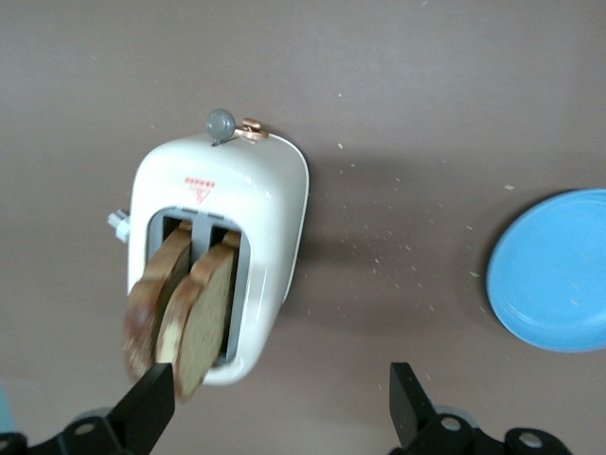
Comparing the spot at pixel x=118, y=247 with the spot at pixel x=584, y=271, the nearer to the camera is the spot at pixel x=584, y=271.
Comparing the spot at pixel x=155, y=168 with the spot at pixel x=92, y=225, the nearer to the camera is the spot at pixel x=155, y=168.
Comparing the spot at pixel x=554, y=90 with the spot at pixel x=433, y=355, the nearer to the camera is the spot at pixel x=554, y=90.
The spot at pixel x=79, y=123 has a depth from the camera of 45.0 centimetres.
